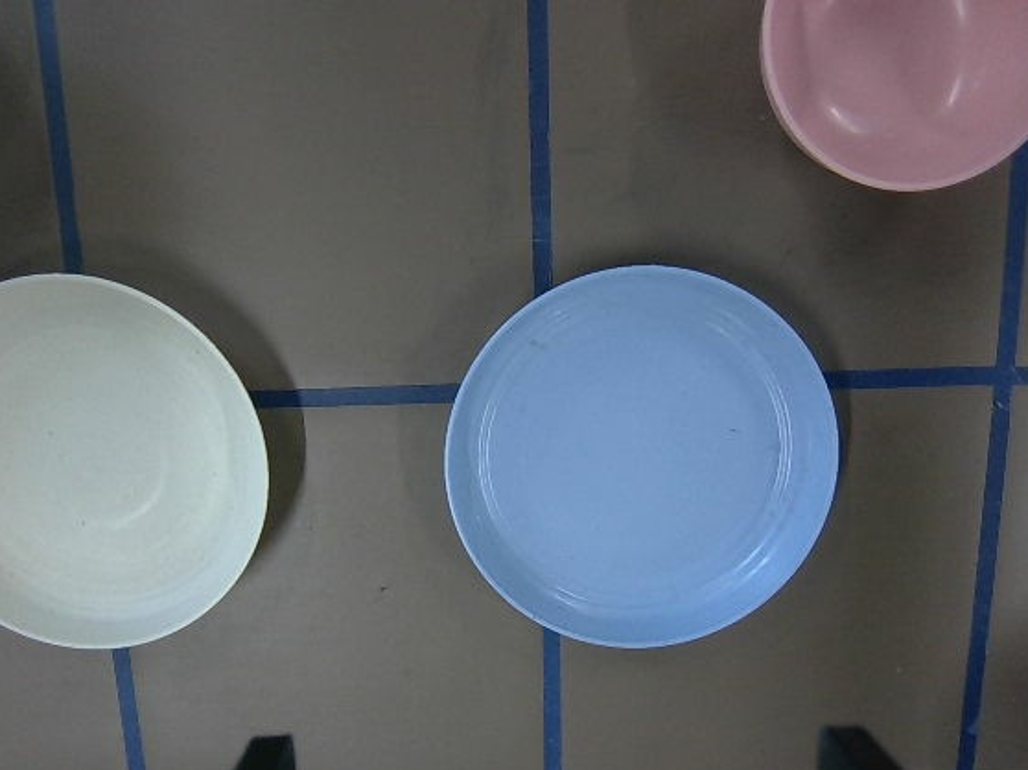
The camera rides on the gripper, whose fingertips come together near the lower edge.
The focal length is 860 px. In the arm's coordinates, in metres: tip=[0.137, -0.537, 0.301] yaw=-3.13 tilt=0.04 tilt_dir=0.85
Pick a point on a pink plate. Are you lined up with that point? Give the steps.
Pink plate: at (903, 93)
Spot straight below the gripper: (528, 469)
Gap right in the image ≈ 0.186 m
Gap up in the image ≈ 0.185 m
Image right, in the arm's axes = (cos(yaw), sin(yaw)) = (cos(-3.13), sin(-3.13)) = (-1.000, -0.012)
Image up, in the arm's axes = (-sin(yaw), cos(yaw)) = (0.012, -1.000)
Move = gap right · image right + gap up · image up = 0.186 · (-1.000, -0.012) + 0.185 · (0.012, -1.000) = (-0.184, -0.187) m
Goal = tip + move = (0.137, -0.537) + (-0.184, -0.187) = (-0.047, -0.724) m
Distance to move = √((-0.184)² + (-0.187)²) = 0.262 m
Lined up (within 0.02 m)? 0.262 ≥ 0.02, so no
